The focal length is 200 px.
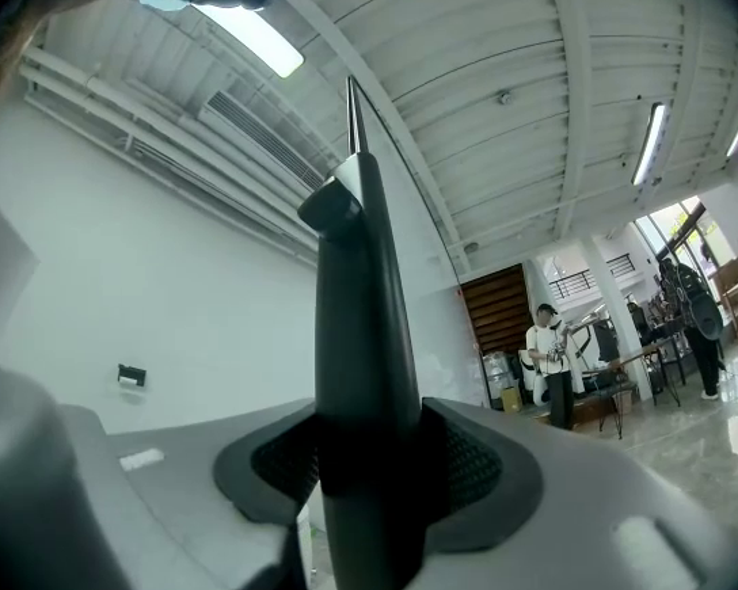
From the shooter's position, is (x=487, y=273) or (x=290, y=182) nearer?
(x=290, y=182)

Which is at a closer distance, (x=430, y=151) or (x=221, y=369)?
(x=221, y=369)

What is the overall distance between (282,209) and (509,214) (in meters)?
2.64

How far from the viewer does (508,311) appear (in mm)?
3599

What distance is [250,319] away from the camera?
1551mm

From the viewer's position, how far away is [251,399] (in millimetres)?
1295

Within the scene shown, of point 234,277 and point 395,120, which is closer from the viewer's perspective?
point 395,120

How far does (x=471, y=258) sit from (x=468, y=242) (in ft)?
3.02

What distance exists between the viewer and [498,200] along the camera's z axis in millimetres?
2019

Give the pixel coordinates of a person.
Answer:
(550, 361)

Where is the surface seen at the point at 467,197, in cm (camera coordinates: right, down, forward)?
(107.1, -108.6, 199.2)

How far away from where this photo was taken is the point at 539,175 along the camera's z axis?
5.434 feet

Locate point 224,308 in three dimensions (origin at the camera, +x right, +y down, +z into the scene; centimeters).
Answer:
(-111.3, 9.8, 139.9)

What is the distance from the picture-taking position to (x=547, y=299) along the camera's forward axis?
2400 mm

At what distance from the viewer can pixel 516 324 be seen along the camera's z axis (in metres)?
3.59

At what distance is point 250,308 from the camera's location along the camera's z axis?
159.1 centimetres

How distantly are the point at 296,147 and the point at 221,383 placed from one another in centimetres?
187.0

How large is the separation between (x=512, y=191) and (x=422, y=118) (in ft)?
4.53
